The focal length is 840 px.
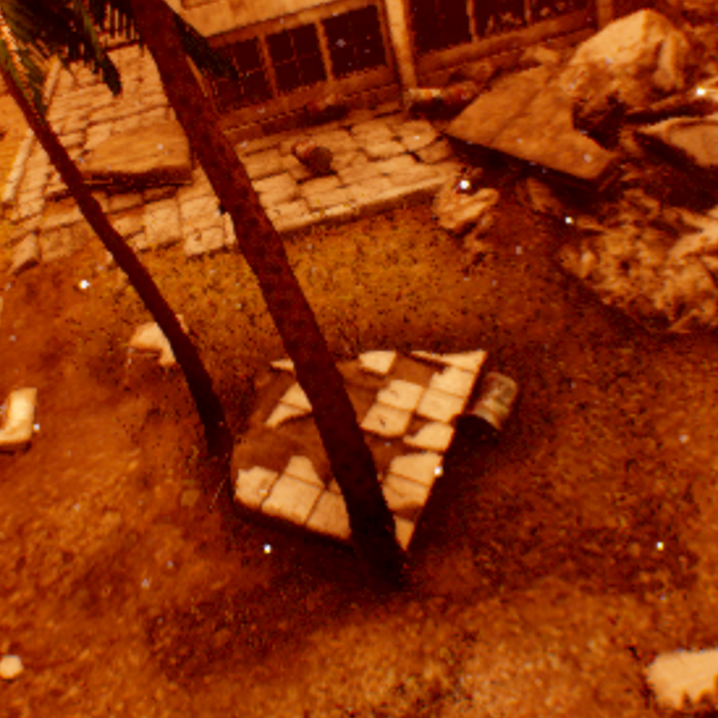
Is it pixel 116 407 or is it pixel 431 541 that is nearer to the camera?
pixel 431 541

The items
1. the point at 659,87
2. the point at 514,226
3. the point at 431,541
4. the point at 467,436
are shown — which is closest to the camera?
the point at 431,541

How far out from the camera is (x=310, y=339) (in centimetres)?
824

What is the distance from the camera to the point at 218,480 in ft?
37.0

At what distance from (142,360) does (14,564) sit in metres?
4.11

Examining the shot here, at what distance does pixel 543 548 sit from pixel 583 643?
48.2 inches

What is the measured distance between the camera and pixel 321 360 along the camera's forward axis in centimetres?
833

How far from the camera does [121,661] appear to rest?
949 centimetres

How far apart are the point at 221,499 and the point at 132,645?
208 centimetres

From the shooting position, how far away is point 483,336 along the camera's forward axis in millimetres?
13103

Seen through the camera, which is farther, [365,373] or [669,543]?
[365,373]

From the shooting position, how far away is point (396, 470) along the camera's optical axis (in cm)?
1064

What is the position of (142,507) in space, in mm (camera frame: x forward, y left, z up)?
(11122, 2858, -1839)

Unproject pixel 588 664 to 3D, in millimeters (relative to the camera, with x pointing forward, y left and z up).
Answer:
(8578, -1961, -2612)

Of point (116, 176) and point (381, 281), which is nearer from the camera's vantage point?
point (381, 281)

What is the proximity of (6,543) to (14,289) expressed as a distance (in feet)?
23.9

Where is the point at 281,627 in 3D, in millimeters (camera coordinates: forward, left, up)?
(9374, 884, -2685)

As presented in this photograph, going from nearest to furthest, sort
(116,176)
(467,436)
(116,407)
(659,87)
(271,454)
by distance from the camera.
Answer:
(271,454) < (467,436) < (116,407) < (659,87) < (116,176)

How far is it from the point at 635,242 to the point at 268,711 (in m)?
8.96

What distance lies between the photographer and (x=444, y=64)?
788 inches

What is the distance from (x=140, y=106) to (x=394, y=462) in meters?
17.5

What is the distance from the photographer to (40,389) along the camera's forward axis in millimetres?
14555

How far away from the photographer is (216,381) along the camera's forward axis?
13158mm
